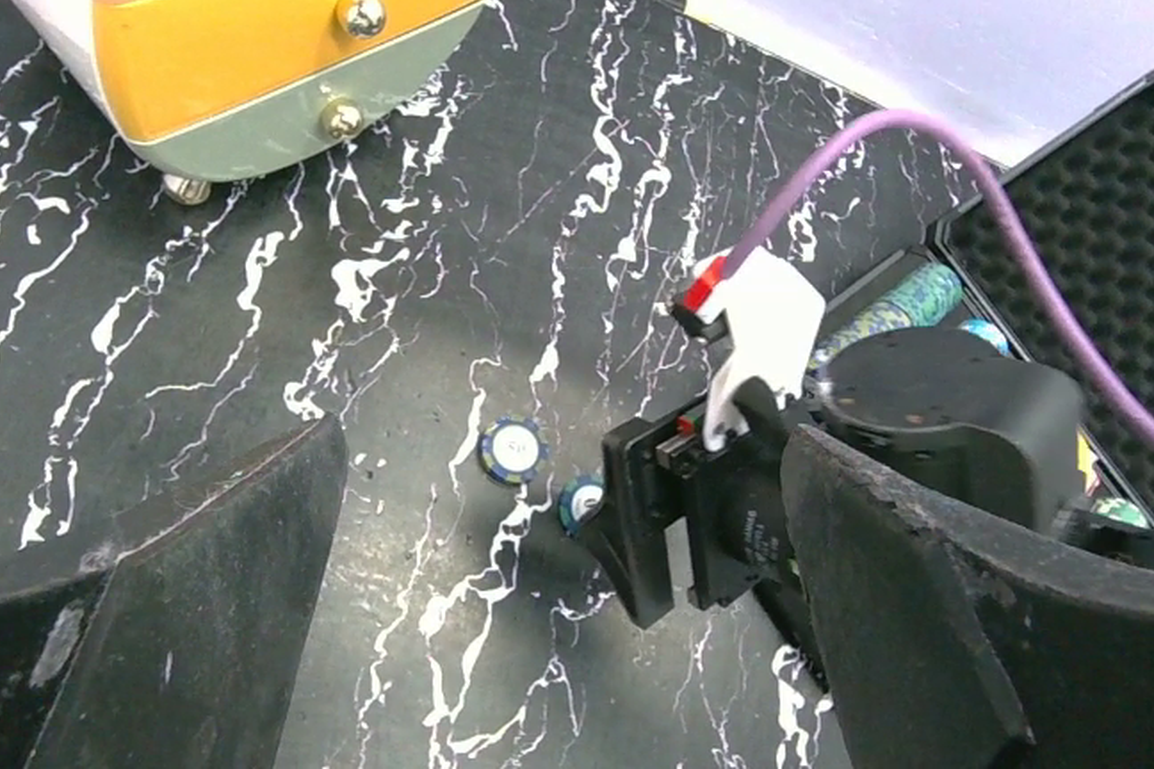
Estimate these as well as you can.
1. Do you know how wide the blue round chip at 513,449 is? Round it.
4 centimeters
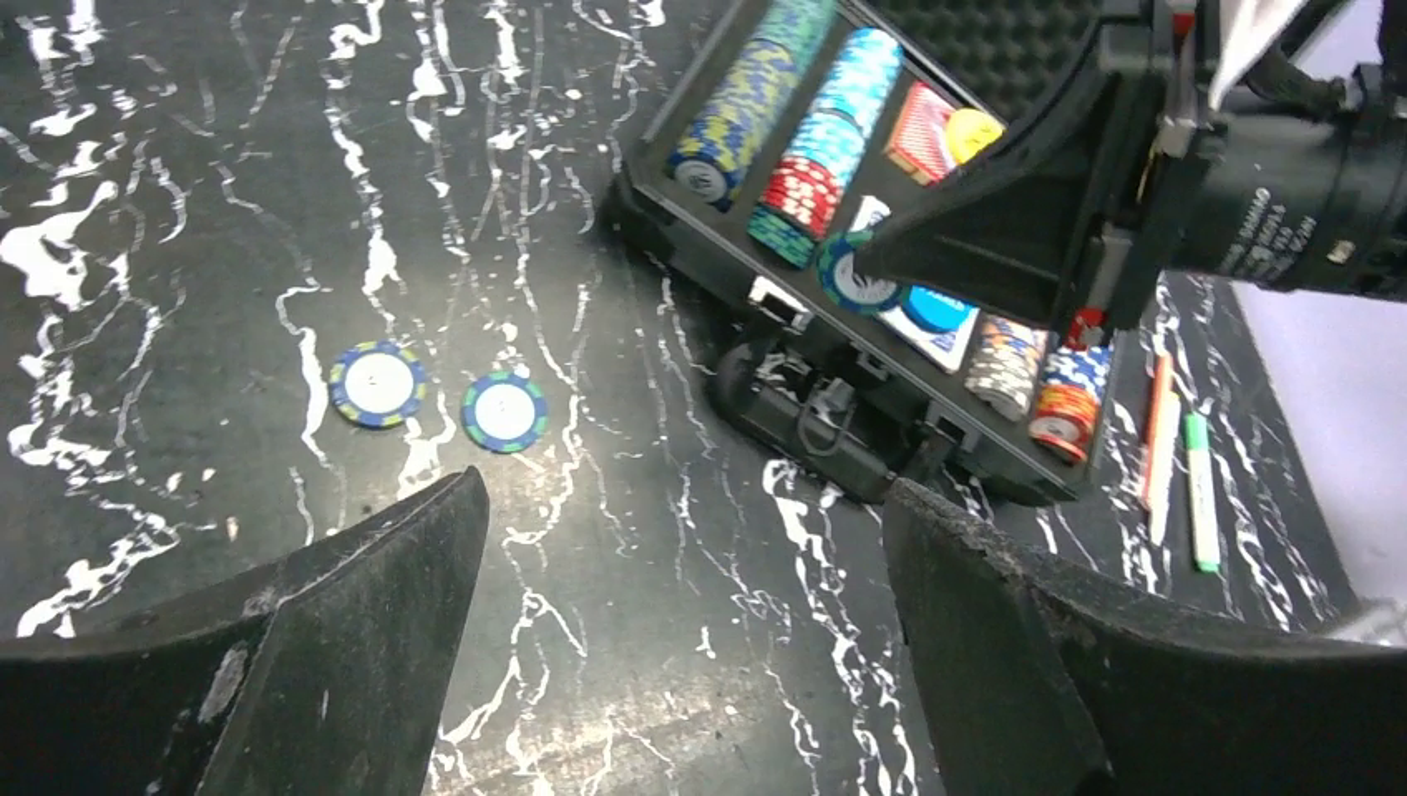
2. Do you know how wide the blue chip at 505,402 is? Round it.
4 centimeters
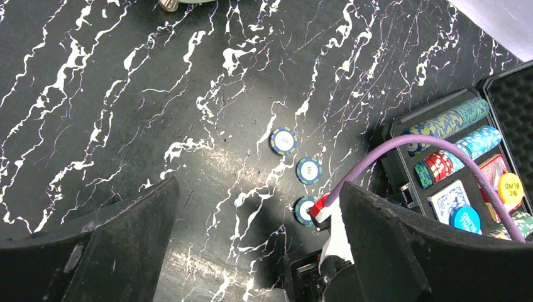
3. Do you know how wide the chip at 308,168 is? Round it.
4 centimeters
